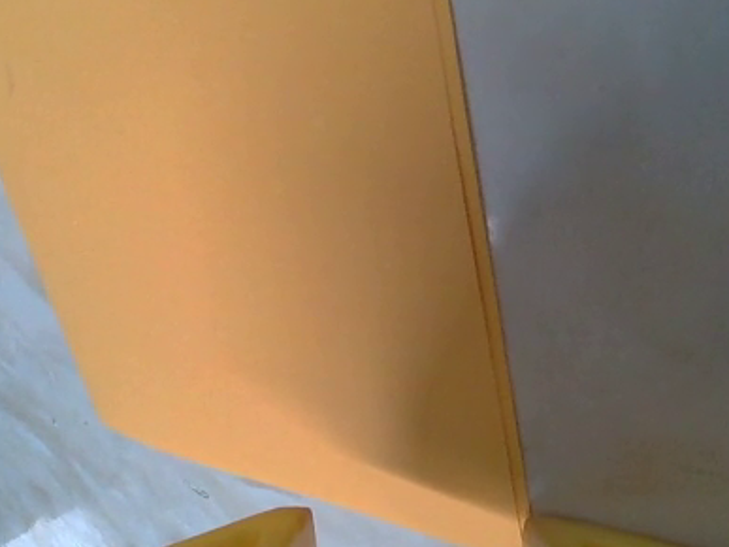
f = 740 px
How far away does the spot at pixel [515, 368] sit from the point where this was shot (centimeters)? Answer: Approx. 8.0 cm
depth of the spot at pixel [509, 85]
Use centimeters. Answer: Approx. 6.6 cm
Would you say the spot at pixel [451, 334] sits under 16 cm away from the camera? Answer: Yep
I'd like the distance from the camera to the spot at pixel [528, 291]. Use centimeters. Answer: Approx. 7.4 cm
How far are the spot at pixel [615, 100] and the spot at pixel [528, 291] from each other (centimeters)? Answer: Approx. 2.2 cm
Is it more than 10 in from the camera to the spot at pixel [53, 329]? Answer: Nope
